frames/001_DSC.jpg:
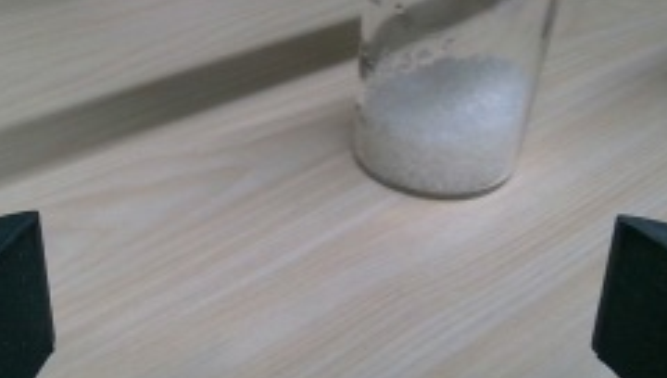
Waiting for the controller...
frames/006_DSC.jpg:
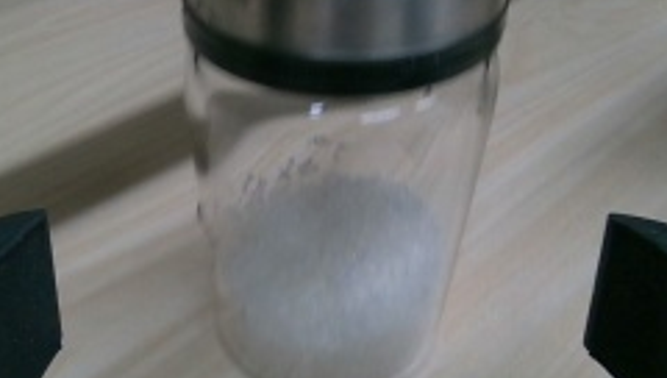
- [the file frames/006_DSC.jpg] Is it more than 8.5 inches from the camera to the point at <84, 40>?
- yes
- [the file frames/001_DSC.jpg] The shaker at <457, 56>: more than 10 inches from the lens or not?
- no
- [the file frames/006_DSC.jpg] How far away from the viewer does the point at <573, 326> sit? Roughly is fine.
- 8 inches
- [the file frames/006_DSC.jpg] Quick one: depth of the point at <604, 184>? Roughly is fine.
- 10 inches
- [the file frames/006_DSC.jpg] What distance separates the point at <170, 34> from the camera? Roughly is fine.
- 13 inches
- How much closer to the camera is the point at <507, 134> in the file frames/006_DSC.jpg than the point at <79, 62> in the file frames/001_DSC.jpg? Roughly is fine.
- 2 inches
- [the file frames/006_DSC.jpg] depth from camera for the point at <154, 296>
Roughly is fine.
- 8 inches
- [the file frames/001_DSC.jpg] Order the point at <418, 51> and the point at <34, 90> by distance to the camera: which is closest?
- the point at <418, 51>
